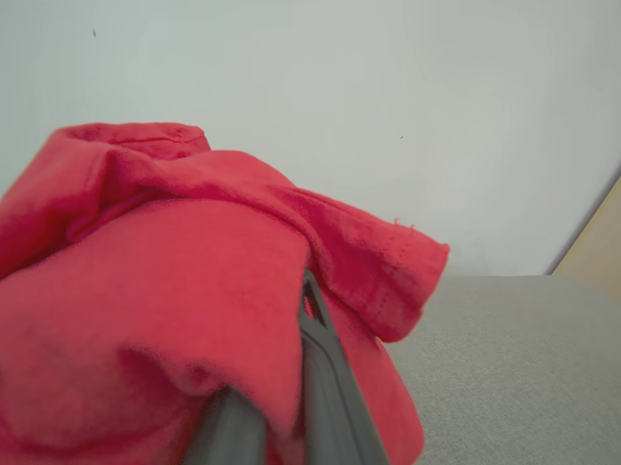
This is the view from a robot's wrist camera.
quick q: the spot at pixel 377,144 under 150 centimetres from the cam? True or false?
True.
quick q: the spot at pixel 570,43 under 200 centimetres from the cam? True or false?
True.
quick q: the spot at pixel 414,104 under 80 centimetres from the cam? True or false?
True.
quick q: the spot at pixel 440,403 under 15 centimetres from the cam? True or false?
False.
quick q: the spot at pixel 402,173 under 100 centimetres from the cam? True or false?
True.
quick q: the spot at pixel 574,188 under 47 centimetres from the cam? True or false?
False.
